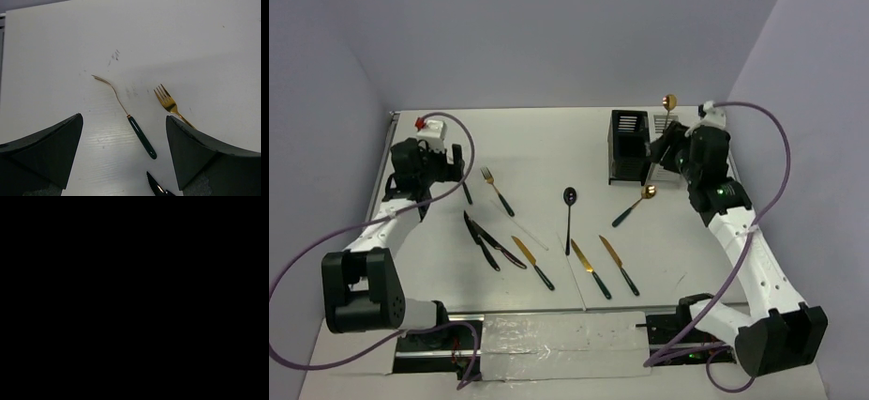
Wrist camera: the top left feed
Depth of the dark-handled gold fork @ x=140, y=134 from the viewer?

The dark-handled gold fork @ x=140, y=134 sits about 28.2 cm away.

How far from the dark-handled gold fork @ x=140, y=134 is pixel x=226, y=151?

Just about 21.9 cm.

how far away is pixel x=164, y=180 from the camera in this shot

26.7 cm, roughly.

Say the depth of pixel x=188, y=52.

32.9 cm from the camera.

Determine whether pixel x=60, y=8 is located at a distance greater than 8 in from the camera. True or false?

true

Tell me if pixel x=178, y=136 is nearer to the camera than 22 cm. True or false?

true

